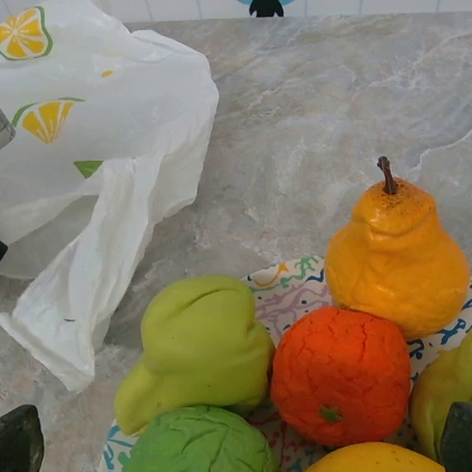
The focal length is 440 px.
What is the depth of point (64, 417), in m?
0.251
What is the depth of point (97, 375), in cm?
26.3
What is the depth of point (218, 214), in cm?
32.3
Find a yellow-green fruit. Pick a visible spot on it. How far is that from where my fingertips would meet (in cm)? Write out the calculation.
Where the fingertips would meet: pixel (243, 428), depth: about 9.5 cm
Yellow-green fruit: pixel (209, 352), depth: about 18.2 cm
Ahead = object depth - fingertip depth = 18.2 - 9.5 = 8.7 cm
Right of the fingertips: about -1.2 cm
Down from the fingertips: about 0.0 cm
Distance = sqrt(ahead^2 + right^2 + down^2) = sqrt(8.7^2 + (-1.2)^2 + 0.0^2) = 8.8 cm
